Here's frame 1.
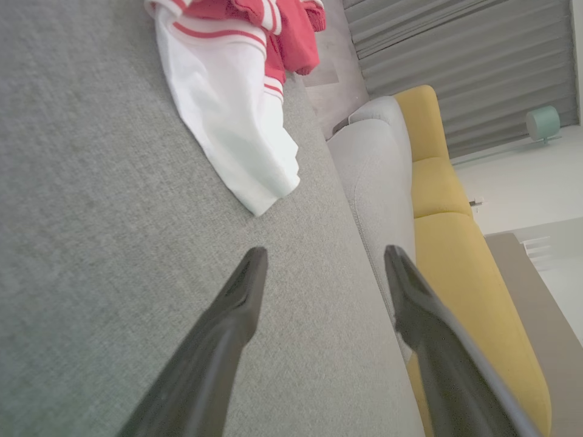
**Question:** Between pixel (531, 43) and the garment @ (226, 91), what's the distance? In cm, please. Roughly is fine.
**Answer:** 392

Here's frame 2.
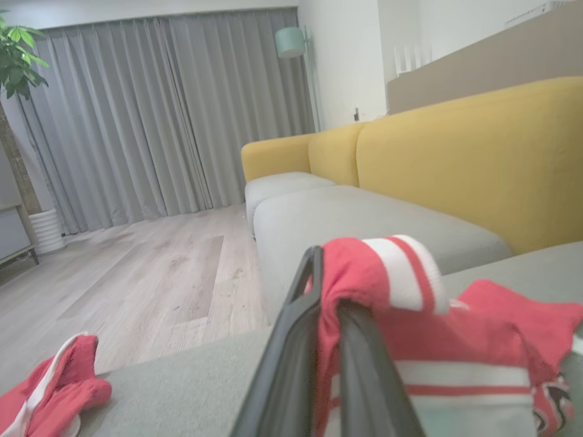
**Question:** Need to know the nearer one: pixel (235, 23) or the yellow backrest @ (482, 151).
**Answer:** yellow backrest @ (482, 151)

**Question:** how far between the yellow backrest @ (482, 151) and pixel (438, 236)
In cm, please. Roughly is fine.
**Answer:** 29

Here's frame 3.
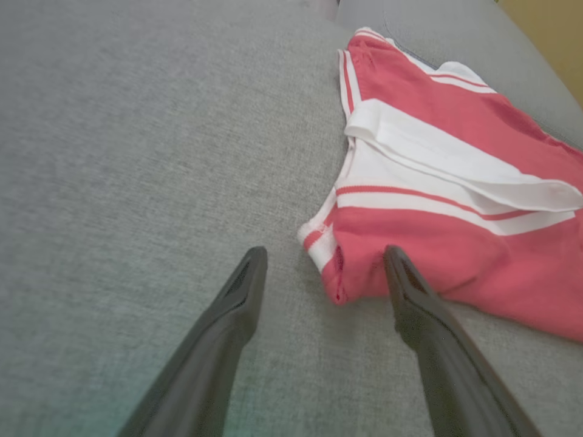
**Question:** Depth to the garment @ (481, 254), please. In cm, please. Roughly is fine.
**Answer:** 12

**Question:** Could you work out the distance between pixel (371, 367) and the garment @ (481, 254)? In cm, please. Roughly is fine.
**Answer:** 7

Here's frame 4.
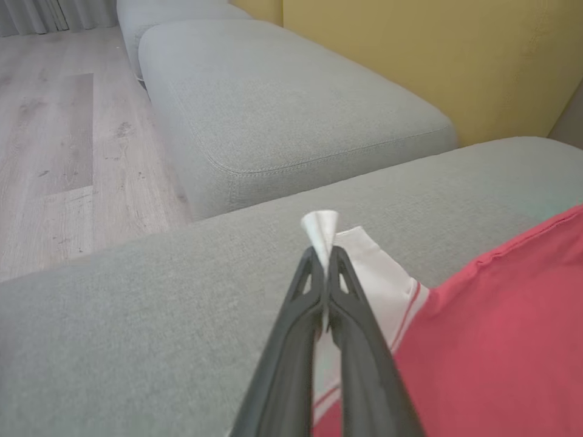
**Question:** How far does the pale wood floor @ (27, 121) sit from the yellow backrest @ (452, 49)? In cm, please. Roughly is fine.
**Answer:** 166

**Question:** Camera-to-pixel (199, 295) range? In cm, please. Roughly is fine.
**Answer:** 25

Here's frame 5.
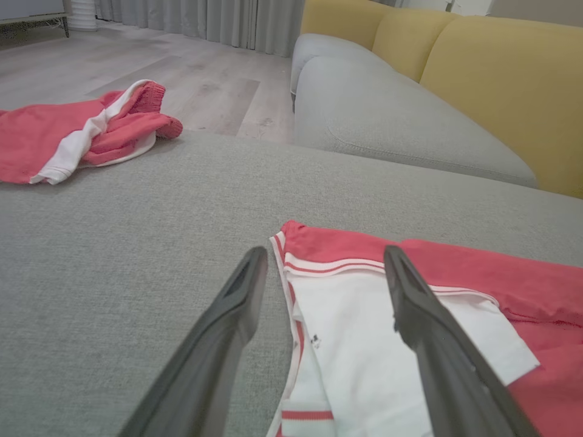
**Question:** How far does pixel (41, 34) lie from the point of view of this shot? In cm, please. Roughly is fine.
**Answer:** 233

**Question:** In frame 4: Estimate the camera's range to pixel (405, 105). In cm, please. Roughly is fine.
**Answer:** 63

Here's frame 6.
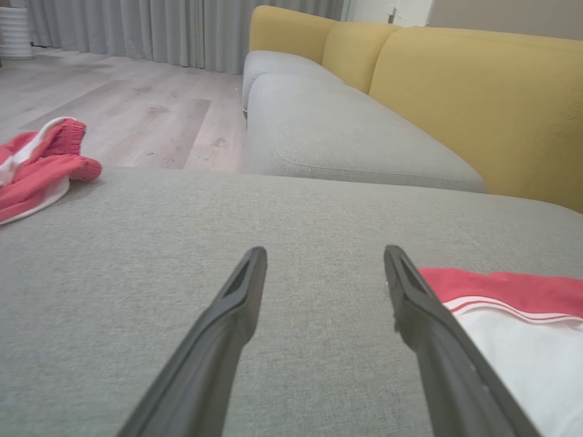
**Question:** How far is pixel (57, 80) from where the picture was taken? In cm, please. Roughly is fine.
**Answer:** 211

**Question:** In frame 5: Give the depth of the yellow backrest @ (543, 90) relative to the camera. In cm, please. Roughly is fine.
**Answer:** 73

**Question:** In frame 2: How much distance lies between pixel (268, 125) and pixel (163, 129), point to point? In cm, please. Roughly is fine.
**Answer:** 116

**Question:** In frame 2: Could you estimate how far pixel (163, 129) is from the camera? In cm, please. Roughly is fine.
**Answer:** 348

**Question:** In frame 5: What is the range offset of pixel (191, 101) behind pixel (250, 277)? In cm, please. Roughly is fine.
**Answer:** 155

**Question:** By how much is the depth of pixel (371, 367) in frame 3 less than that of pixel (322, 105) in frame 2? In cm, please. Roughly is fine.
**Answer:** 308

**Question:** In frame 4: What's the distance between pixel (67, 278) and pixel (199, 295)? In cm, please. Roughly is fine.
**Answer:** 13

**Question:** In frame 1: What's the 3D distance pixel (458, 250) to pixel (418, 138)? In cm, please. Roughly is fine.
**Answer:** 168

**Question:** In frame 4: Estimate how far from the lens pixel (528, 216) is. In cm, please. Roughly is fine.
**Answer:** 31

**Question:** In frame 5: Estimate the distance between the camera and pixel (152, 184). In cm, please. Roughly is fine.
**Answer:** 29

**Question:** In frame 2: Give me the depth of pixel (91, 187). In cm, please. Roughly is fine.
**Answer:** 350

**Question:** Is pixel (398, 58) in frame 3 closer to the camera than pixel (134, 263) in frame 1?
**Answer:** No

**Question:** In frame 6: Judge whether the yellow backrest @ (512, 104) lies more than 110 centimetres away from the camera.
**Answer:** No

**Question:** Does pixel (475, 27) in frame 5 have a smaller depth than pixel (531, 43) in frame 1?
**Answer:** Yes

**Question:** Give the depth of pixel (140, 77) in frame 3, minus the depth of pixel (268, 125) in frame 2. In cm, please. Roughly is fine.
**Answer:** -349

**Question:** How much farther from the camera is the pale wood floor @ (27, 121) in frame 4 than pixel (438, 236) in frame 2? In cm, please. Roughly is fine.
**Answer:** 70

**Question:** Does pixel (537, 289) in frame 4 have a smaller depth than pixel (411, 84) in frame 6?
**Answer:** Yes

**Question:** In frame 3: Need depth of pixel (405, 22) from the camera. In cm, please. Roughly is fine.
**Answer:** 48

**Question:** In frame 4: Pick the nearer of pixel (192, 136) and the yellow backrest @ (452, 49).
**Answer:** pixel (192, 136)

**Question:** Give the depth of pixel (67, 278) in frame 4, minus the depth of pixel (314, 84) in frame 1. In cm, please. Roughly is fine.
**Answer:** -136

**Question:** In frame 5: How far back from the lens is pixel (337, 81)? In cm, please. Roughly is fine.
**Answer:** 96

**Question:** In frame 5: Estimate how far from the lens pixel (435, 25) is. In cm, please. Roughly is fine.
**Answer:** 145

